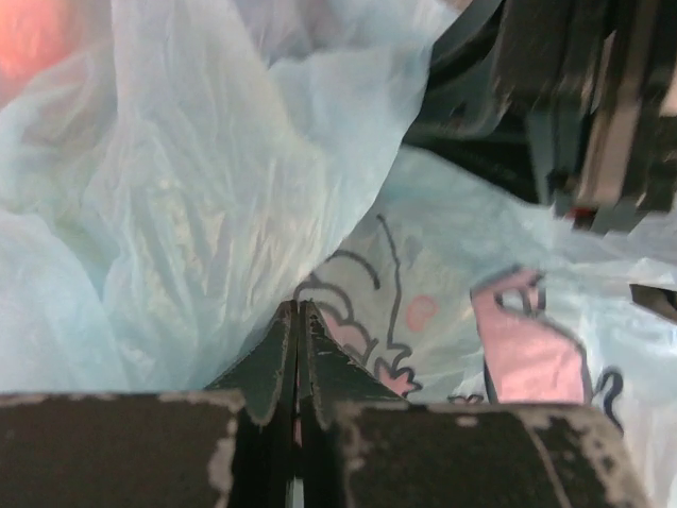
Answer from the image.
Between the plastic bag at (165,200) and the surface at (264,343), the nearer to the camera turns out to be the surface at (264,343).
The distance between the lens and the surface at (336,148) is 6.0in.
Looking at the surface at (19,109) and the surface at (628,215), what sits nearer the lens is the surface at (628,215).
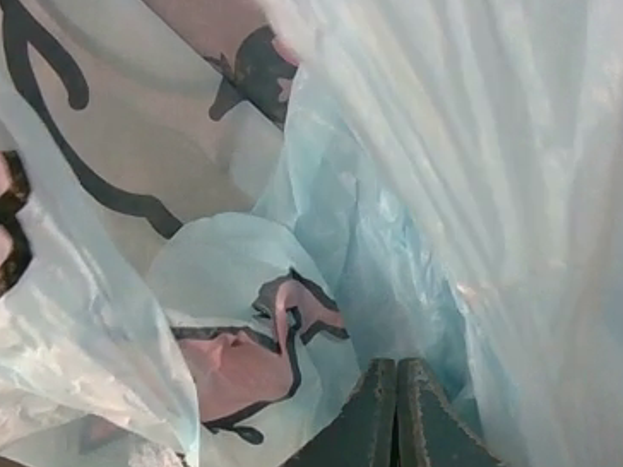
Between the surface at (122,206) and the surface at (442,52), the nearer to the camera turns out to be the surface at (442,52).
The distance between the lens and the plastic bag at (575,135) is 5.1in.
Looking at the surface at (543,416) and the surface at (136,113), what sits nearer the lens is the surface at (543,416).
